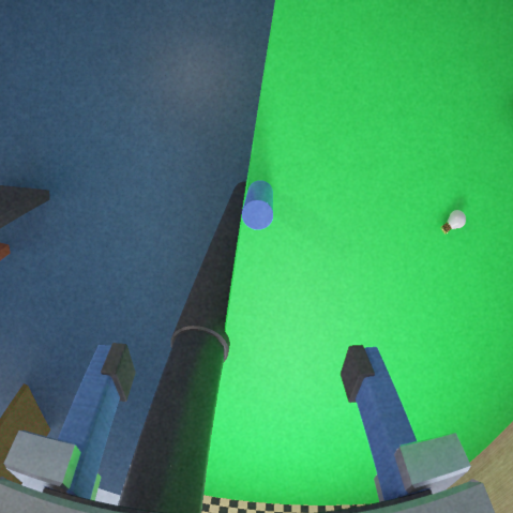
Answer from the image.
range to the bulb from gripper tips = 35.3 centimetres
closer to fingertips, the surface at (337, 79) vs the cylinder = the cylinder
jaw tip to the surface at (448, 126) distance = 36.5 centimetres
range to the surface at (350, 244) from gripper tips = 30.3 centimetres
